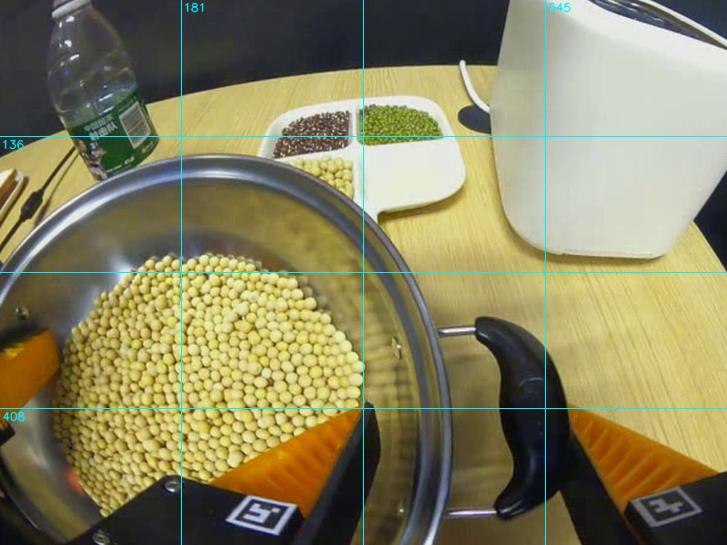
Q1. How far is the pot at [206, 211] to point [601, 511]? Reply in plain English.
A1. Straight line: 9 inches.

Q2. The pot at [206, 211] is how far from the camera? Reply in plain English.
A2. It's 8 inches away.

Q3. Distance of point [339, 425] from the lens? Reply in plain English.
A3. I'd say 5 inches.

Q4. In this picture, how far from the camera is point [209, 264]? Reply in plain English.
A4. About 9 inches.

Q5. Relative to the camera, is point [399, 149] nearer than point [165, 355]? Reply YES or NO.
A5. NO

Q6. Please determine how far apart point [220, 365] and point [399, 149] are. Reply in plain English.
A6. Around 9 inches.

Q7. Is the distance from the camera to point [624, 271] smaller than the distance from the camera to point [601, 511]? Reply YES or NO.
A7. NO

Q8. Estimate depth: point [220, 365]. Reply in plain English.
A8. Close to 8 inches.

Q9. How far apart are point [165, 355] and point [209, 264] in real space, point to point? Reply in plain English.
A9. Best guess: 3 inches.

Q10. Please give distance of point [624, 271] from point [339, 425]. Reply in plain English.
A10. It comes to 8 inches.

